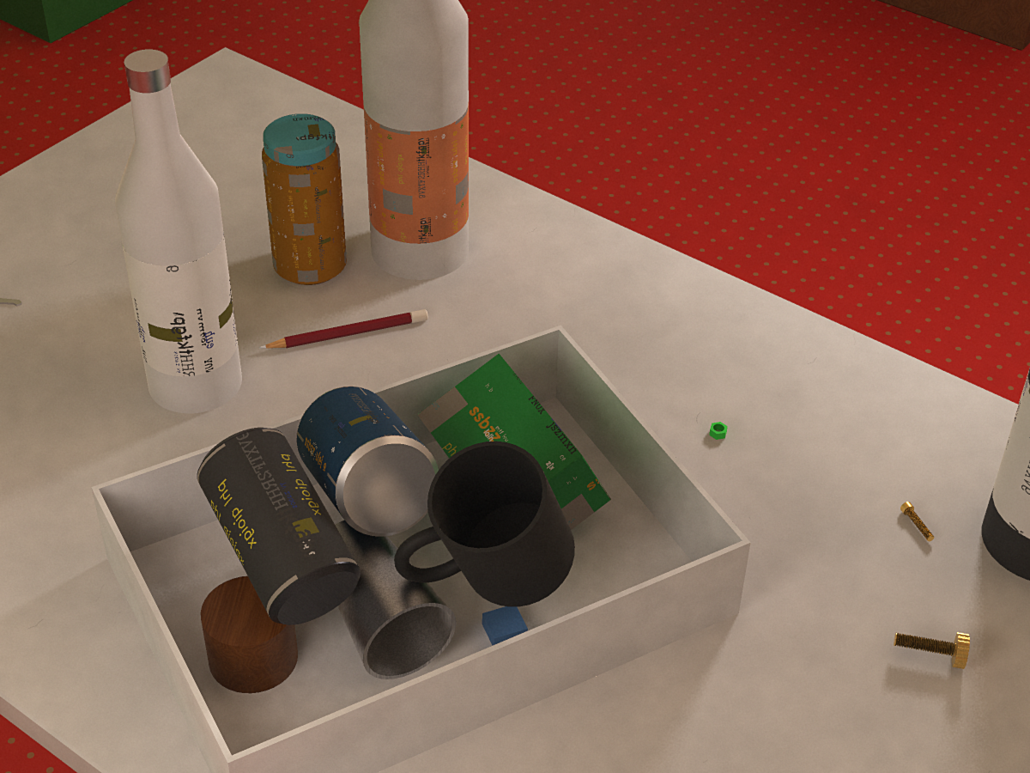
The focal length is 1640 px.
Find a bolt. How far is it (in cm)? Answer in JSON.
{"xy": [938, 646], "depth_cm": 113.1}
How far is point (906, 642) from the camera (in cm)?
113.4
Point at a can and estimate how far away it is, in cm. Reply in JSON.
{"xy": [277, 526], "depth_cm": 105.9}
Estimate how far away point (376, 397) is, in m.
1.185
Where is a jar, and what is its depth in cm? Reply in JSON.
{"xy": [304, 198], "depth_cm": 136.8}
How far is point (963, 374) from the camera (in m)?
2.323
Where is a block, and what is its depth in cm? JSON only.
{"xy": [503, 623], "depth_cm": 113.9}
